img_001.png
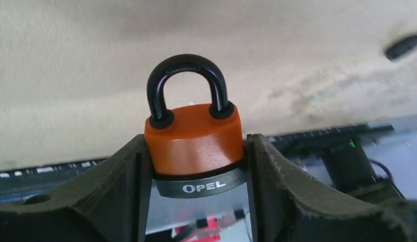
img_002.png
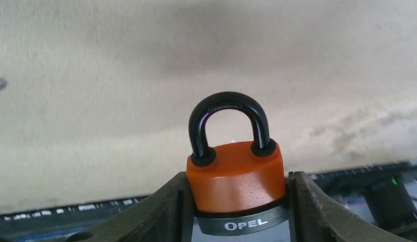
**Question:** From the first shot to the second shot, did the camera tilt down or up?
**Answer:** up

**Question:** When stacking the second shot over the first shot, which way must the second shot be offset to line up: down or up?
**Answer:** up

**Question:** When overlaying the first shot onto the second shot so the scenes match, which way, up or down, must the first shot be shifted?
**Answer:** down

